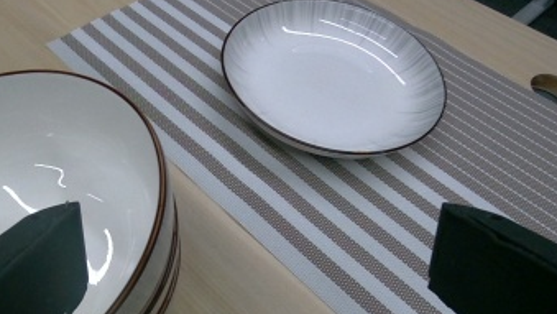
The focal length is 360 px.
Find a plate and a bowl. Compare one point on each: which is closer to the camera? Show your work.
Plate: at (334, 76), depth ≈ 31.9 cm
Bowl: at (32, 140), depth ≈ 16.0 cm
Compare the depths: 16.0 < 31.9
Closer to the camera: bowl
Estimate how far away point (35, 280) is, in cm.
6.5
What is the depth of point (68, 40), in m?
0.33
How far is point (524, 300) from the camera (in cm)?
6.4
